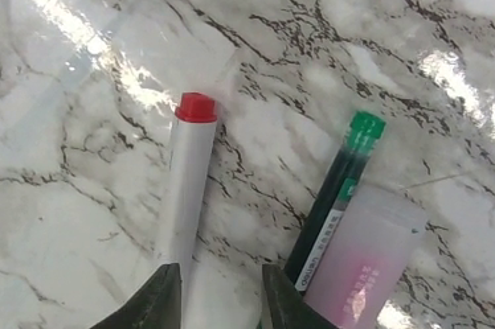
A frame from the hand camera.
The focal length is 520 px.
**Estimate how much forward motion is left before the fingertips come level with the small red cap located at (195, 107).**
39 millimeters.

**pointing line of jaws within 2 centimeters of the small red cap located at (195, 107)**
No.

